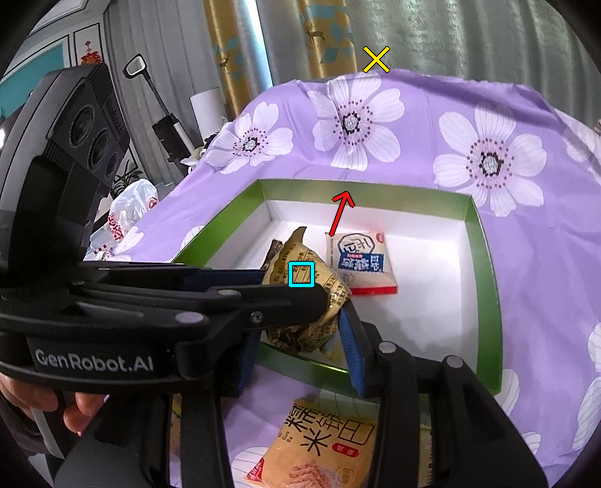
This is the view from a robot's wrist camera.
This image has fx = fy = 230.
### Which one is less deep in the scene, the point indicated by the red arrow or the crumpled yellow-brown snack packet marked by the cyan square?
the crumpled yellow-brown snack packet marked by the cyan square

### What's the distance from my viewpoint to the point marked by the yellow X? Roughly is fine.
0.60 m

